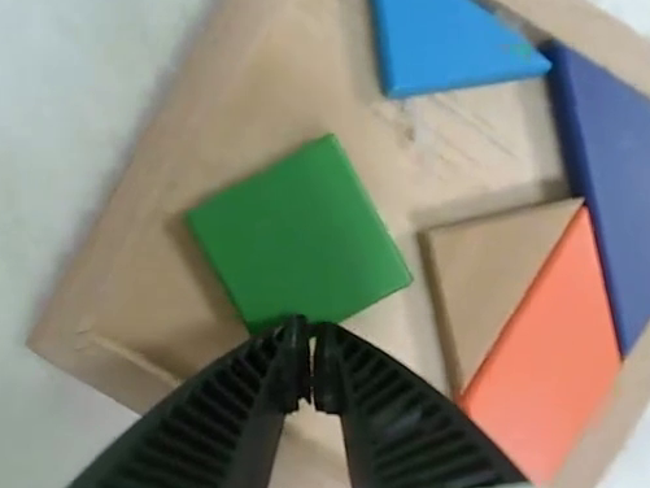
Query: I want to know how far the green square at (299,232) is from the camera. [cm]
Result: 12.5
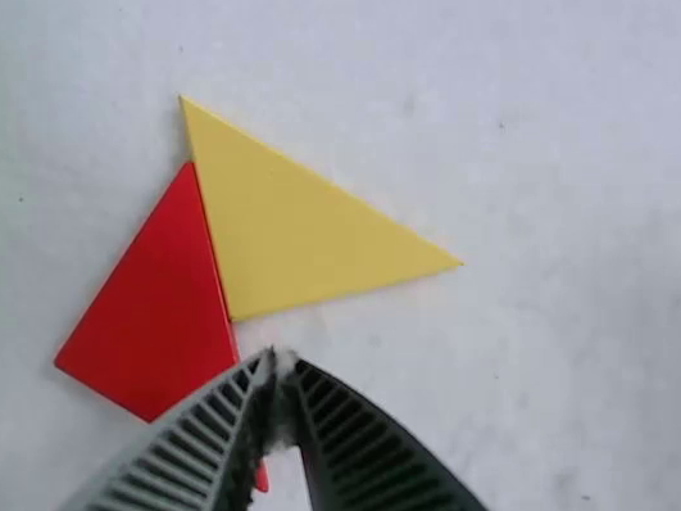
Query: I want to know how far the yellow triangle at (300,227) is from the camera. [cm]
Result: 15.6
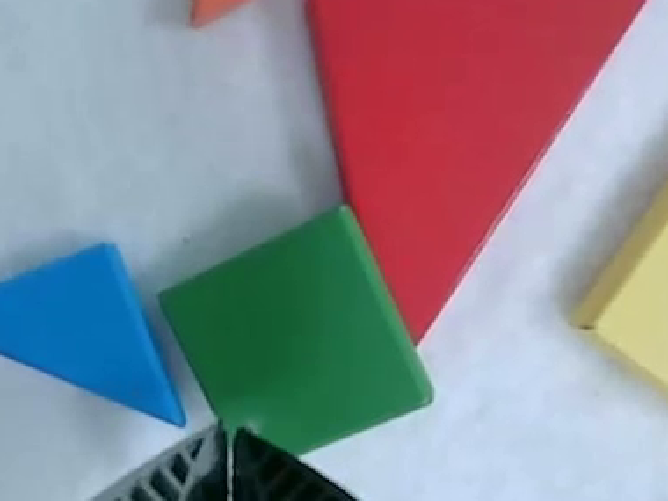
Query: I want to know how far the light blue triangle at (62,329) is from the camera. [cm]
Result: 12.3
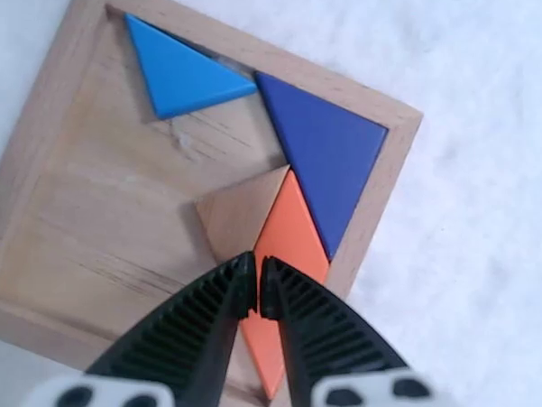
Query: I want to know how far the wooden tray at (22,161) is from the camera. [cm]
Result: 13.4
